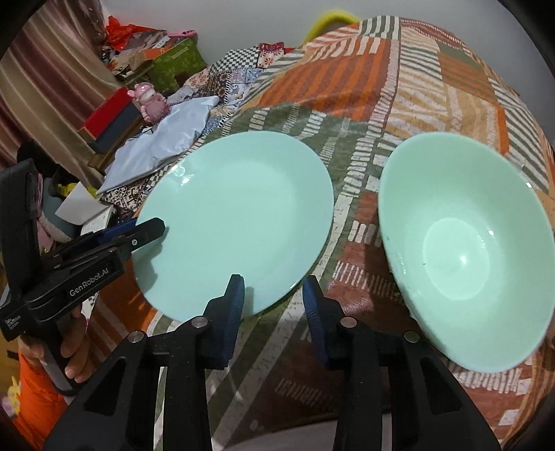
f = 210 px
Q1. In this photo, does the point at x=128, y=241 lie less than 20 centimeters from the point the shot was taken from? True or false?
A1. True

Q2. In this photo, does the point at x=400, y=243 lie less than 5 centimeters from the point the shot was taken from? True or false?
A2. False

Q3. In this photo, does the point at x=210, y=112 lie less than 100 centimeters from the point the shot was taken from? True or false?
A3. True

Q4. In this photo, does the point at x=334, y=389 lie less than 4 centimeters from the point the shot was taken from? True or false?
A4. False

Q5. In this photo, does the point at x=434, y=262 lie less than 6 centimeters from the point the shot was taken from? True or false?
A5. False

